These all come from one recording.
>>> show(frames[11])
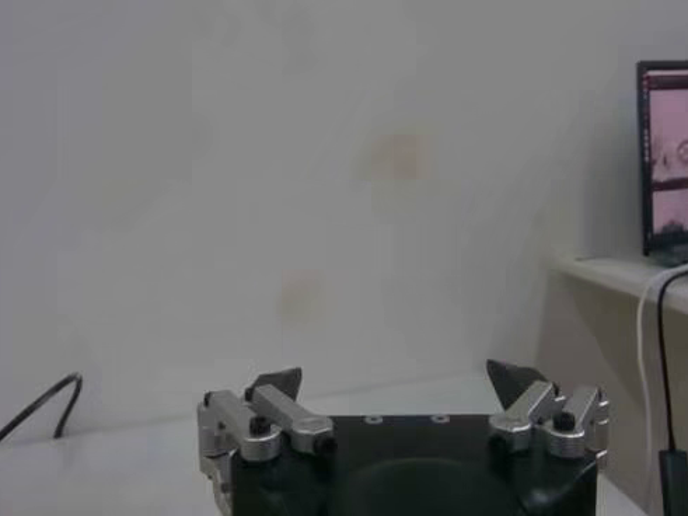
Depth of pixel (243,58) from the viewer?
57.4 cm.
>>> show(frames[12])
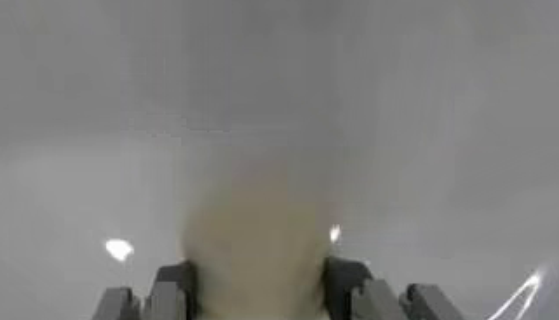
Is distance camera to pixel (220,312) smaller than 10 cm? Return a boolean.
False
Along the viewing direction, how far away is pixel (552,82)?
26.2 cm.
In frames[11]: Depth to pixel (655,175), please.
57.7 cm.
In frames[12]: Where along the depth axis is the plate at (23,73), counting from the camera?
22.6 cm.
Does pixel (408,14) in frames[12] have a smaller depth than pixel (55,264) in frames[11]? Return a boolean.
True
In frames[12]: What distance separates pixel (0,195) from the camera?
23.1 cm.
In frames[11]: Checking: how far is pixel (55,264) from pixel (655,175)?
77.0 cm.
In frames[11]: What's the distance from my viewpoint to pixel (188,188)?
59.2 cm.
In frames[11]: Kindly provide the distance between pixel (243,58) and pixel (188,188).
17.3 cm.
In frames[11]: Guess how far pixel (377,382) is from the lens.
66.9 cm.
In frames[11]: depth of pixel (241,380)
64.1 cm.
